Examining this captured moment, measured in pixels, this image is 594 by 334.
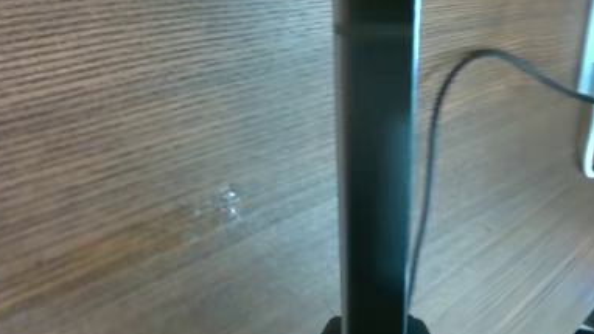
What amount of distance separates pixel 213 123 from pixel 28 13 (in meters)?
0.068

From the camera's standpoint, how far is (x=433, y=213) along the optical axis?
312mm

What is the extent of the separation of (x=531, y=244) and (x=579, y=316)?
0.285 meters

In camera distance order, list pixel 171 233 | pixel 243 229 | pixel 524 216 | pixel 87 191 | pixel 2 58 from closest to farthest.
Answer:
pixel 2 58 → pixel 87 191 → pixel 171 233 → pixel 243 229 → pixel 524 216

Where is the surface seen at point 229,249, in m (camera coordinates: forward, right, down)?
(0.218, -0.027, 0.034)

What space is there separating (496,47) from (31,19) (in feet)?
0.833

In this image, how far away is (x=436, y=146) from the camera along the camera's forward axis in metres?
0.293

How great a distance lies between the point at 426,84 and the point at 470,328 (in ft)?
0.771

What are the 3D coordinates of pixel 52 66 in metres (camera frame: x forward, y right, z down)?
(0.158, -0.070, -0.029)

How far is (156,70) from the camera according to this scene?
17.7 centimetres

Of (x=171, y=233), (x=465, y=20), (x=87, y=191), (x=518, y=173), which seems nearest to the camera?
(x=87, y=191)

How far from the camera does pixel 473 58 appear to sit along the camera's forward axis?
292 millimetres

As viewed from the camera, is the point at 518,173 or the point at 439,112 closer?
the point at 439,112

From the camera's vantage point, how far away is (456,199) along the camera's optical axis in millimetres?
326

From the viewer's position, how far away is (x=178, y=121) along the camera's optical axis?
0.613 ft

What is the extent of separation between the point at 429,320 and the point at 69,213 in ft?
0.861

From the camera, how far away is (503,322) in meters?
0.447

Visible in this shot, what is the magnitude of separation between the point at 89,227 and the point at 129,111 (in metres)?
0.041

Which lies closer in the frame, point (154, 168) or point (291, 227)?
point (154, 168)

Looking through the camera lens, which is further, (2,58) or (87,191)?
(87,191)

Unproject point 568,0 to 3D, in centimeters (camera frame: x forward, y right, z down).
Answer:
(35.0, 20.2, -12.5)

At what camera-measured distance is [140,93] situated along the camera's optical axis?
17.6cm

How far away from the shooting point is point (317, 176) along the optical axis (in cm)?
23.9
